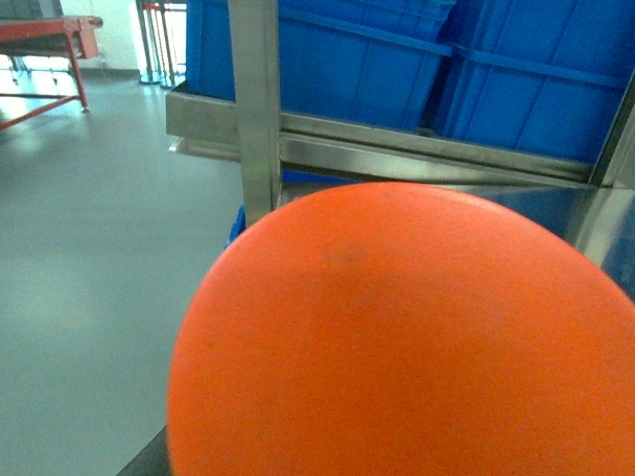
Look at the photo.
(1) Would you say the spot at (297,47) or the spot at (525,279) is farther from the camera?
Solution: the spot at (297,47)
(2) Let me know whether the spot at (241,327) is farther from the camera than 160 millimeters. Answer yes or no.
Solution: no
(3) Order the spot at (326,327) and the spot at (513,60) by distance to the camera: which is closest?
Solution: the spot at (326,327)
